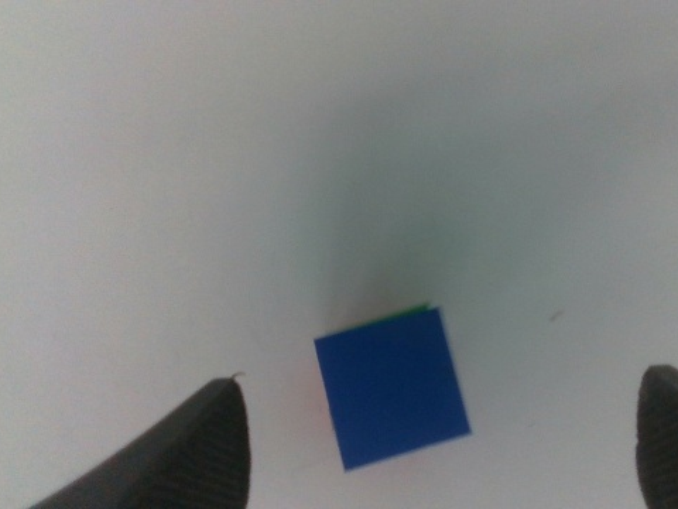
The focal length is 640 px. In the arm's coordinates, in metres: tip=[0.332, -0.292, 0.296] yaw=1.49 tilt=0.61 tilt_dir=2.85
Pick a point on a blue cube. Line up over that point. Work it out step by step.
Blue cube: pixel (391, 389)
Where the gripper would land: (393, 402)
Error right in the picture ≈ 0.000 m
Error up in the picture ≈ 0.005 m
Picture right, in the arm's axes = (cos(yaw), sin(yaw)) = (cos(1.49), sin(1.49)) = (0.081, 0.997)
Picture up, in the arm's axes = (-sin(yaw), cos(yaw)) = (-0.997, 0.081)
Move = error right · picture right + error up · picture up = 0.000 · (0.081, 0.997) + 0.005 · (-0.997, 0.081) = (-0.005, 0.000) m
Goal = tip + move = (0.332, -0.292) + (-0.005, 0.000) = (0.327, -0.292) m
Length of the move = √((-0.005)² + 0.000²) = 0.005 m
Lined up before moving (within 0.02 m)? 0.005 < 0.02, so yes
